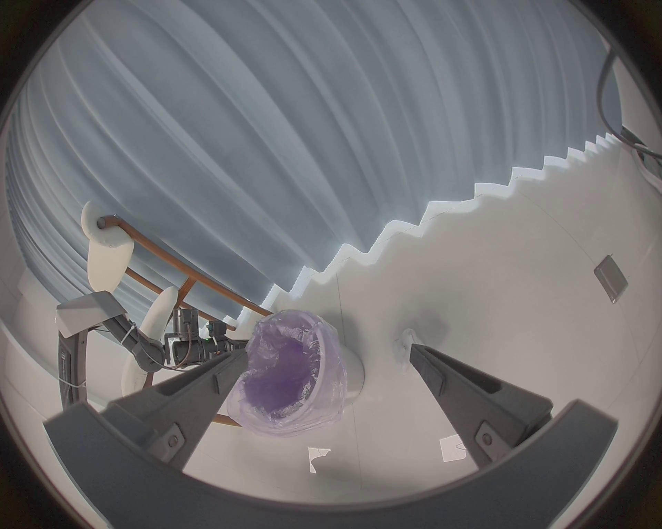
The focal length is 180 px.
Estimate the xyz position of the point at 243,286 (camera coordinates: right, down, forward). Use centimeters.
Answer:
(-39.2, 10.0, 76.1)

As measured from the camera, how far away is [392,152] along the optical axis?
412 millimetres

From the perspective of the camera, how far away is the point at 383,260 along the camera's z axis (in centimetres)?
63.1

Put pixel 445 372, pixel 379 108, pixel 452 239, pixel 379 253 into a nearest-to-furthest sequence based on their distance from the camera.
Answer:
pixel 445 372, pixel 379 108, pixel 452 239, pixel 379 253

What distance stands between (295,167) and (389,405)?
2.243 feet

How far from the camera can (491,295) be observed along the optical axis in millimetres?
362

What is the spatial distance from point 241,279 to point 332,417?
681 mm

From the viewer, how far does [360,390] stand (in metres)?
0.396

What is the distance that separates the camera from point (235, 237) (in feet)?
1.852

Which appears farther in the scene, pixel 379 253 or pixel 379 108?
pixel 379 253

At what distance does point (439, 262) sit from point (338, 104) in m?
0.536

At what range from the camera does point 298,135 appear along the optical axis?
1.141ft

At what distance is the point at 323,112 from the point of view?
1.238ft

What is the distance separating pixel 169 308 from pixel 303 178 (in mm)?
535

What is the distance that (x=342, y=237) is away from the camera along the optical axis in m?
0.690

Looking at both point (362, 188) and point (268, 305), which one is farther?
point (268, 305)

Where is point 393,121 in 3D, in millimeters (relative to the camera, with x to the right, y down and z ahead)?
(159, -358, 357)

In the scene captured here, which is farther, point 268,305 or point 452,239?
point 268,305

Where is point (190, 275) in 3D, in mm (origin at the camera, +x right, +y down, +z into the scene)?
(-442, 34, 475)

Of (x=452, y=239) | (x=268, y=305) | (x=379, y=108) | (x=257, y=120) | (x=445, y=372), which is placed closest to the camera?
(x=445, y=372)

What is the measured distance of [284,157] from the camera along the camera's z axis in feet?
1.520

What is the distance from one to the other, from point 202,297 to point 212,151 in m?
0.670

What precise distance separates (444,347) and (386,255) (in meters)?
0.368
